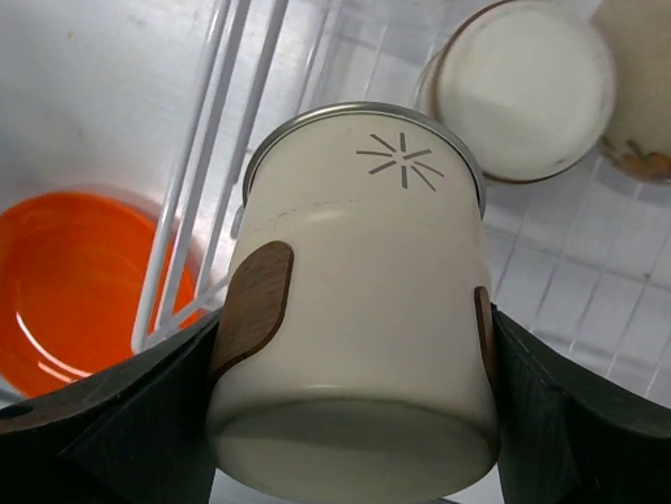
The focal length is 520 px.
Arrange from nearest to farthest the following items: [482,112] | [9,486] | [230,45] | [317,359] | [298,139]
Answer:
1. [9,486]
2. [317,359]
3. [298,139]
4. [482,112]
5. [230,45]

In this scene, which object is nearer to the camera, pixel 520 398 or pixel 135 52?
pixel 520 398

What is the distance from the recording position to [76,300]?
352mm

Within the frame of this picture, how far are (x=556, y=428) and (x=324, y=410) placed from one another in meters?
0.041

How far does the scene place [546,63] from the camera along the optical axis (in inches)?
7.09

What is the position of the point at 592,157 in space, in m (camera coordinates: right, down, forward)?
(0.160, -0.059, 0.308)

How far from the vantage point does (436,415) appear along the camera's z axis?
94 millimetres

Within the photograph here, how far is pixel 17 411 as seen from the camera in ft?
0.268

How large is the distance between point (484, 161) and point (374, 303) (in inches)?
4.39

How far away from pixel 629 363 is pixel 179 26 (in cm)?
36.1

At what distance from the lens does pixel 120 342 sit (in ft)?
1.165

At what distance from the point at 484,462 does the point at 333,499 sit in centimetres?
3.9

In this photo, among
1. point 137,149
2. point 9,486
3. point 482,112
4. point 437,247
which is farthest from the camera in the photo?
point 137,149

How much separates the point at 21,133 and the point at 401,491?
13.22 inches

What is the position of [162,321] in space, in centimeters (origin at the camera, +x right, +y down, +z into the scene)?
(-7.8, 3.2, 23.8)

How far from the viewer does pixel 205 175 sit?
0.310m

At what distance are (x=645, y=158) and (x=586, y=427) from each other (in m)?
0.196

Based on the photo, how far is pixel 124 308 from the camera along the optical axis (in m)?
0.350

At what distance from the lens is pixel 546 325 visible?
0.331 meters

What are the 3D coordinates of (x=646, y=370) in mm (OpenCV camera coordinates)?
(211, 80, 329)

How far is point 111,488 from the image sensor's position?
0.081m

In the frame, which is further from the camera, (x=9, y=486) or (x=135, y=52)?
(x=135, y=52)

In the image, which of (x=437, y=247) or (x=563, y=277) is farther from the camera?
(x=563, y=277)
